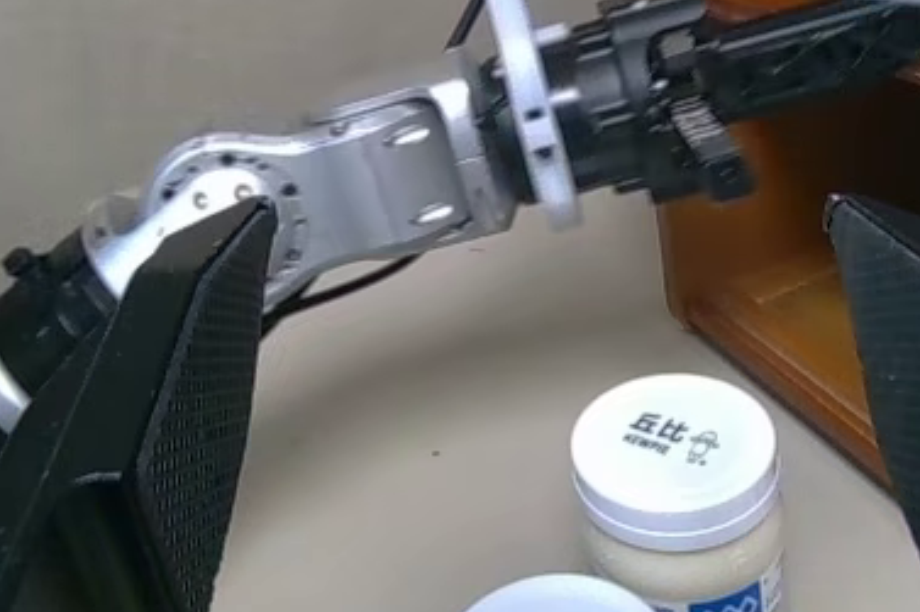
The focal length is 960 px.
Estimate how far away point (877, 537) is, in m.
0.300
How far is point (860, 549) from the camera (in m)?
0.298
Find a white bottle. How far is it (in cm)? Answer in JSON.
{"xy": [672, 449], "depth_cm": 24.4}
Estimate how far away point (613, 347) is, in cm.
40.9
